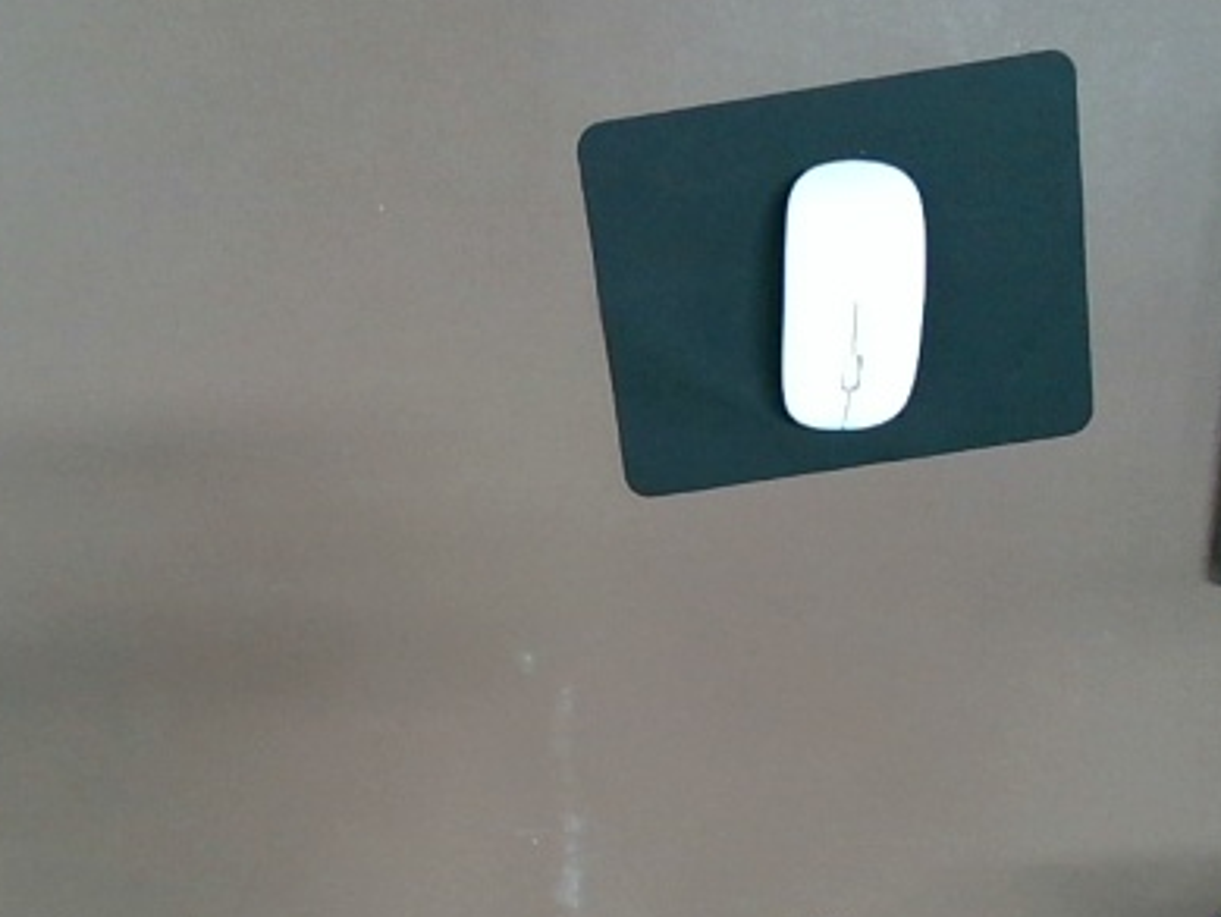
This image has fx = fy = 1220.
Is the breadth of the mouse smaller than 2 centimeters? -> No
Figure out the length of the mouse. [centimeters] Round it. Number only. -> 11
